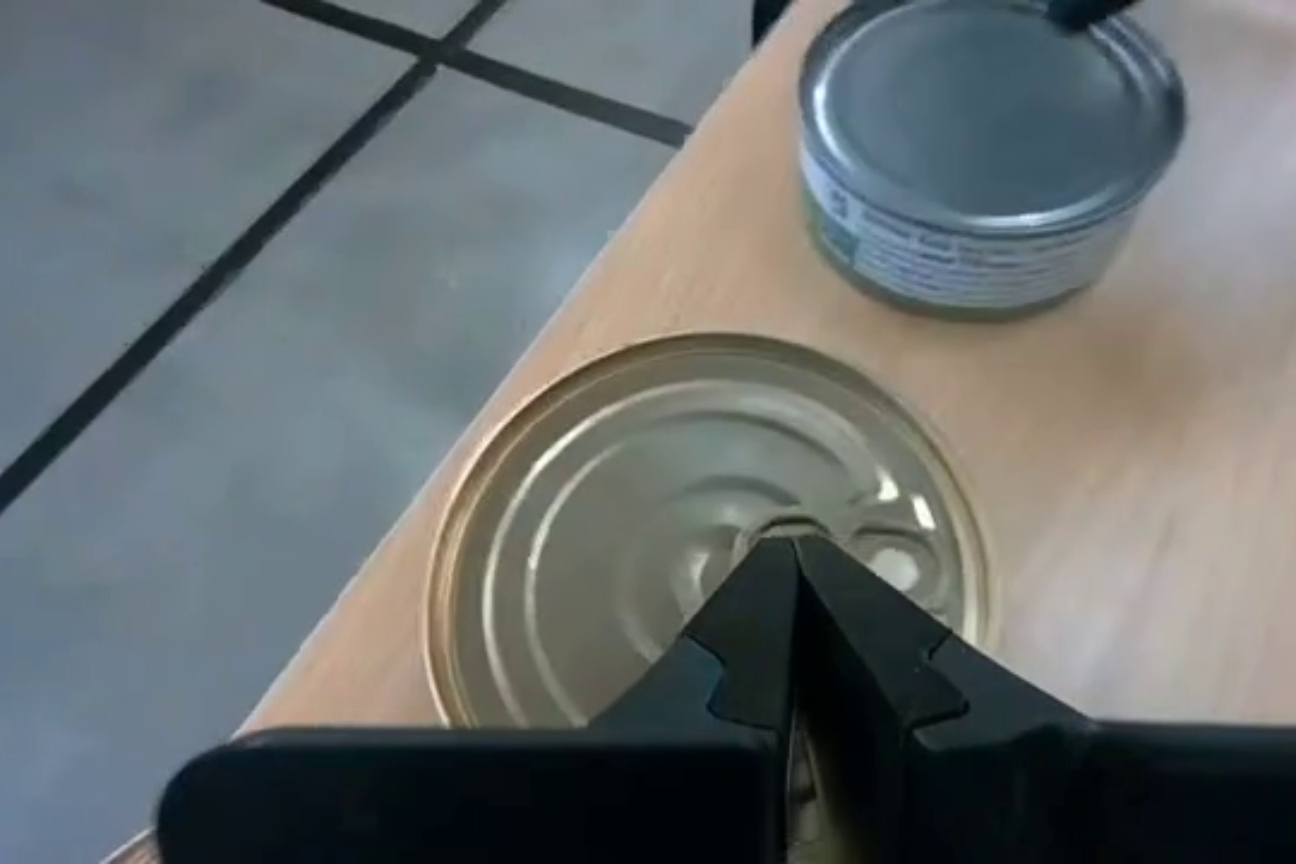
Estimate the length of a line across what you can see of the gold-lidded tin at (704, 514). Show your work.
Physical size ~ 8.1 cm
Endpoints: (437, 571), (944, 463)
Size in pixels = sqrt((944 - 437)**2 + (571 - 463)**2) = 518 px
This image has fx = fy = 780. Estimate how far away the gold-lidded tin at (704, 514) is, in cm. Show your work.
Distance = focal length * physical size / size in pixels = 780 * 8.1 / 518 = 12.2 cm
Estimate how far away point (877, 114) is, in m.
0.172
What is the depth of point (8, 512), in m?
1.340
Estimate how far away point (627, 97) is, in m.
1.738
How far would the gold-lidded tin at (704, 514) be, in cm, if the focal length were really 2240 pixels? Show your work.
Distance = focal length * physical size / size in pixels = 2240 * 8.1 / 518 = 35.0 cm
